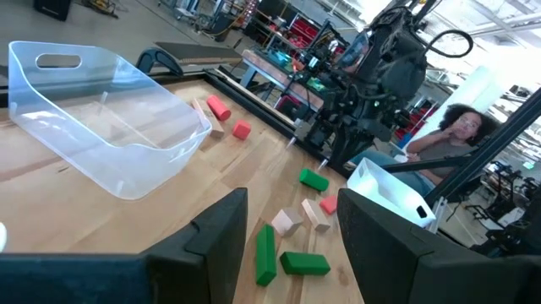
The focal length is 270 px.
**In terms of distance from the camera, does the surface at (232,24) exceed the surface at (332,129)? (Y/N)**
Y

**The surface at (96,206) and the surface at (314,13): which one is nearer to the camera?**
Pretty sure it's the surface at (96,206).

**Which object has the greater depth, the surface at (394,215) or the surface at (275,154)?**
The surface at (275,154) is the more distant one.

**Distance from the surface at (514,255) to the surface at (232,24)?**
My estimate is 5.315 m.

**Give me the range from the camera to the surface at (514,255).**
Maybe 0.758 m.

